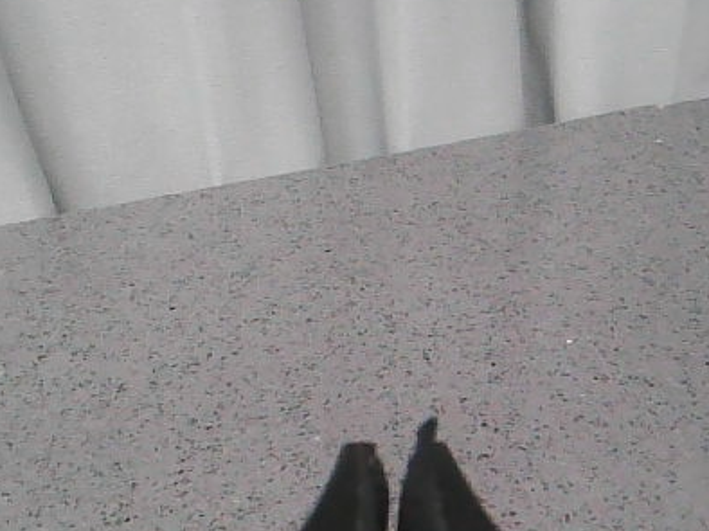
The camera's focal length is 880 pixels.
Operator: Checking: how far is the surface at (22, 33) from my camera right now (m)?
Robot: 0.486 meters
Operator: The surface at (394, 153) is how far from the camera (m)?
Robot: 0.555 meters
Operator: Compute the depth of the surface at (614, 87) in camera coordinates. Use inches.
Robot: 22.2 inches
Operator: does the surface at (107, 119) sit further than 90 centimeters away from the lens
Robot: no
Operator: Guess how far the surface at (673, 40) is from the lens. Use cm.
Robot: 54.5 centimeters
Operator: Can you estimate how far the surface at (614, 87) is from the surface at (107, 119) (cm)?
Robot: 31.3 centimeters
